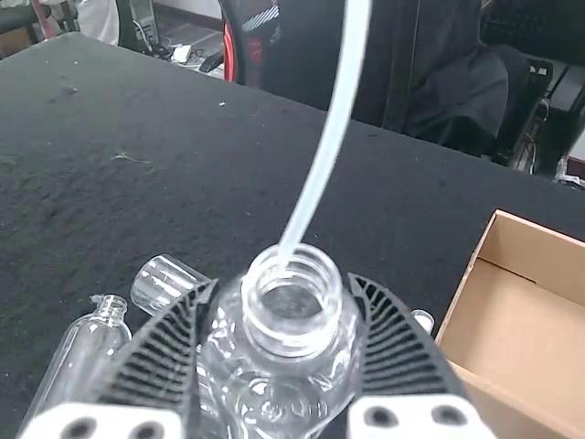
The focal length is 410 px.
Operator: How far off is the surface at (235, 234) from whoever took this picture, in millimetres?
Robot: 345 mm.
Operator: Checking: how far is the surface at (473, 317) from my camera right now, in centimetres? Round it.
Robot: 30 cm.
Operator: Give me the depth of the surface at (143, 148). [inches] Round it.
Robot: 17 in.
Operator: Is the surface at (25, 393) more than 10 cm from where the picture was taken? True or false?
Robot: True.
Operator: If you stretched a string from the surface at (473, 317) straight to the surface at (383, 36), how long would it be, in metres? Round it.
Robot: 0.51 m.
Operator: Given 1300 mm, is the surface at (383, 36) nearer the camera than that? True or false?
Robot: True.
